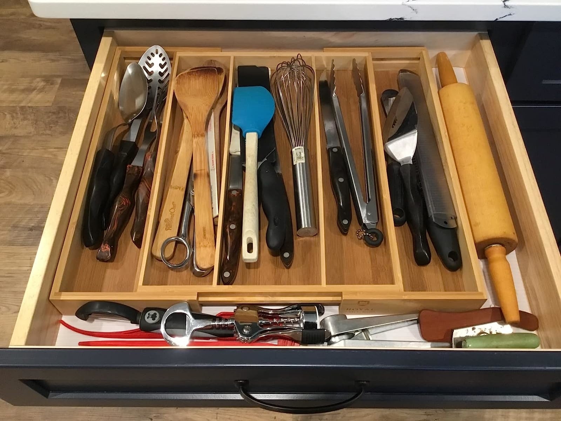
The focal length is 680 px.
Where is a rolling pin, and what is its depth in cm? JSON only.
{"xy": [479, 185], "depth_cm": 91.6}
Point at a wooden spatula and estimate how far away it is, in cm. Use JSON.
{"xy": [198, 116], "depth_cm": 98.5}
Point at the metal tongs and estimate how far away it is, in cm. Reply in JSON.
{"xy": [356, 190], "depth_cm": 93.5}
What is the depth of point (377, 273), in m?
0.915
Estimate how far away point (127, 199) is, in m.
0.928
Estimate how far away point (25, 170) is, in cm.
113.4
